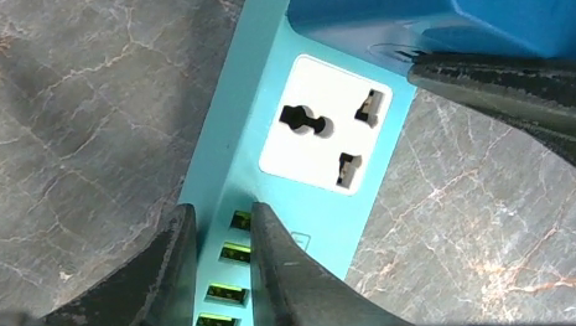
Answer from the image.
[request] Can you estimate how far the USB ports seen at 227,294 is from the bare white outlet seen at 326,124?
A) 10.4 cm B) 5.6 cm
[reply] B
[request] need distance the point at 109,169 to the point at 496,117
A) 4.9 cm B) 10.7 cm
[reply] B
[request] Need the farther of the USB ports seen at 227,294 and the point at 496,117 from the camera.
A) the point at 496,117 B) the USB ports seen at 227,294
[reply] B
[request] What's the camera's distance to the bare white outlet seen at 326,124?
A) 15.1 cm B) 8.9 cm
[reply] A
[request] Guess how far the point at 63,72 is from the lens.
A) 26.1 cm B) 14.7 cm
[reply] B
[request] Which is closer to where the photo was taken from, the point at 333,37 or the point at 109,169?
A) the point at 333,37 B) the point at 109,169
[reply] A
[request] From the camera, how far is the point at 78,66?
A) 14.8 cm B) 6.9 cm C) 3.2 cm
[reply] A
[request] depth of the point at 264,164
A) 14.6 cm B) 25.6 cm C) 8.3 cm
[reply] A
